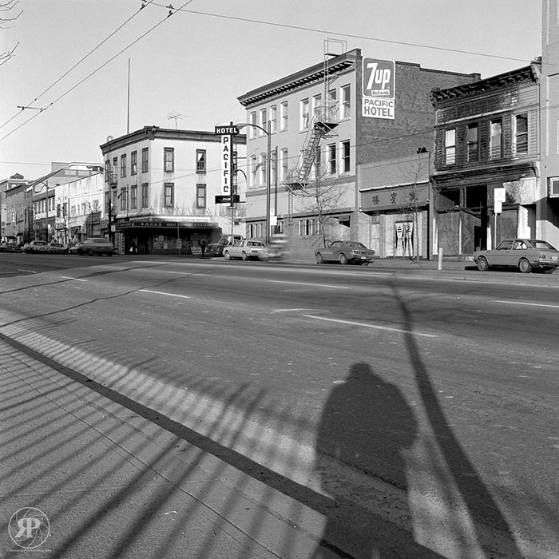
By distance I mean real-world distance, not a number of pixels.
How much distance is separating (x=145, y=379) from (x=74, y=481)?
10.0 ft

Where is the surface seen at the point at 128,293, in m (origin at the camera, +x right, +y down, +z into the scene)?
(-3.75, 0.35, 16.95)

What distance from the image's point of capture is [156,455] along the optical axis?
4684 mm

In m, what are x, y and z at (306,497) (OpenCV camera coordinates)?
(0.15, 1.26, 3.96)

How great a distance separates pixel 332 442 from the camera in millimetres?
4930

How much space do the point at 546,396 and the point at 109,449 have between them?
3662 millimetres

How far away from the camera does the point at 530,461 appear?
435 cm

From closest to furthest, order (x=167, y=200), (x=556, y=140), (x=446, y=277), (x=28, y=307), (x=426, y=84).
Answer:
(x=28, y=307) < (x=446, y=277) < (x=556, y=140) < (x=426, y=84) < (x=167, y=200)

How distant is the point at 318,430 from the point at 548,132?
102 feet

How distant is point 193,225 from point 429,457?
235ft

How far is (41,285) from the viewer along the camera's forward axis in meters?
20.2

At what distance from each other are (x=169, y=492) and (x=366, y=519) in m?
1.17

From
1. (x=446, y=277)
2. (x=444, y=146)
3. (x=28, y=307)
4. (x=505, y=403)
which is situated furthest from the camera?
(x=444, y=146)

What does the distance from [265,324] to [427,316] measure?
8.72 feet

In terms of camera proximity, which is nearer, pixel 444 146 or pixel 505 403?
pixel 505 403

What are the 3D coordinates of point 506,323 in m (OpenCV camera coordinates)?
(3.37, 0.66, 10.14)

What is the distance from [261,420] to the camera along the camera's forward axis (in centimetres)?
559

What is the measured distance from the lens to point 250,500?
12.8 feet

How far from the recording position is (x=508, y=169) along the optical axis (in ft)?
112

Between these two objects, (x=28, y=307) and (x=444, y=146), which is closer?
(x=28, y=307)

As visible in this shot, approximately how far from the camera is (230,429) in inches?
213

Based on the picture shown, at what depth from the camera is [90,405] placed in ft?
20.2
